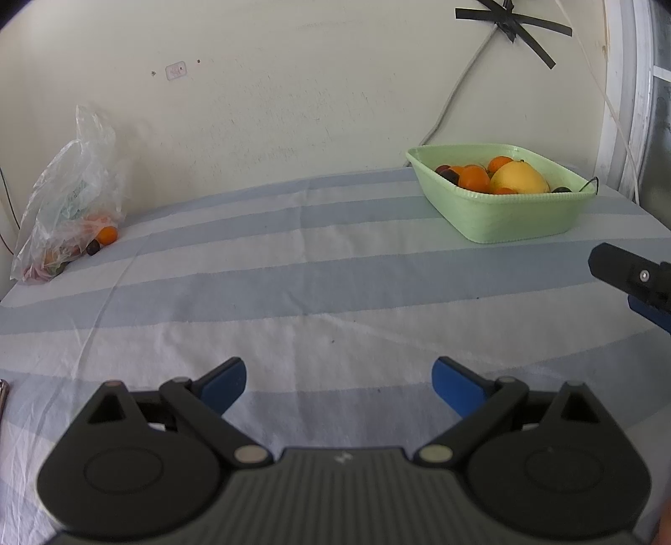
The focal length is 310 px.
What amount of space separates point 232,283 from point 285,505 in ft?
0.757

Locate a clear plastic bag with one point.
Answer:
[71, 197]

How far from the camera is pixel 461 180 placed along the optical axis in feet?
0.818

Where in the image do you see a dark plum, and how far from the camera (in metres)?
(93, 247), 0.354 metres

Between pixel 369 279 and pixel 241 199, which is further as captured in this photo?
pixel 241 199

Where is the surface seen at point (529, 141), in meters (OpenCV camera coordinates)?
(0.326, -0.257, 0.431)

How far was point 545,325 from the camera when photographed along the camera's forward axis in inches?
7.08

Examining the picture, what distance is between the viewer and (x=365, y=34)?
0.325 m

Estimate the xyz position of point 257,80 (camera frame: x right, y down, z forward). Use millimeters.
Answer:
(-122, -295, 360)

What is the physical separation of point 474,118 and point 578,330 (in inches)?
15.16

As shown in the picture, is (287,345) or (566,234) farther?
(566,234)

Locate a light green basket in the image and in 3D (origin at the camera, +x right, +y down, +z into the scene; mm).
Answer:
(516, 218), at (147, -59, 231)

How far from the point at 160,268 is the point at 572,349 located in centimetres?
37.2

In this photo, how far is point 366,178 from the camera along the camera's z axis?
0.422m

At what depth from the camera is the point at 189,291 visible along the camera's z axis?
0.829ft

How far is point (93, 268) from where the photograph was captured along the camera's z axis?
1.045 feet

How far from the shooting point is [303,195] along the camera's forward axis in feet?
1.288

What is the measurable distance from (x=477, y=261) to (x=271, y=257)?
179mm

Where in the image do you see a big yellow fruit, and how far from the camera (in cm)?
(519, 178), 24.1 cm

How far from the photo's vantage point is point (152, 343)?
207 millimetres
